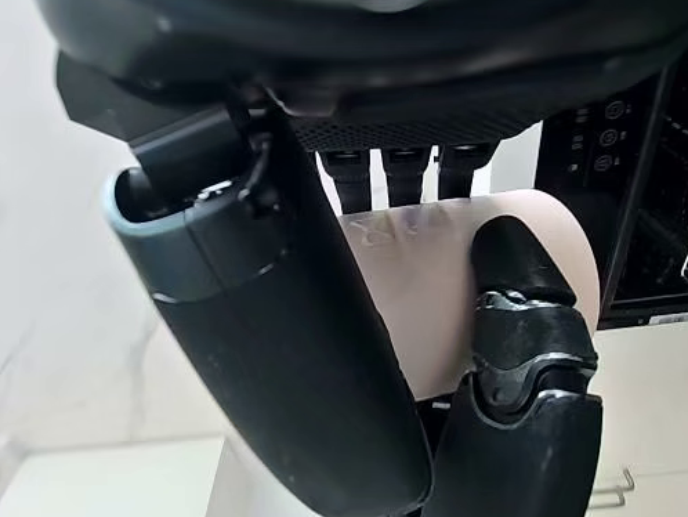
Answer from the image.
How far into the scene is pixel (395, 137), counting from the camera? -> The camera is 81 mm from pixel (395, 137).
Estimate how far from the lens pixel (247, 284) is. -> Pixel (247, 284) sits about 60 mm away.
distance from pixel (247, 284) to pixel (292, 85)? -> It comes to 28 mm.
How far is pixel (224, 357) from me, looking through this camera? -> It's 64 mm away.
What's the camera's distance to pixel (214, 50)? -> I'd estimate 47 mm.
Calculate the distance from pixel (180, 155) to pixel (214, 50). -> Roughly 15 mm in a straight line.
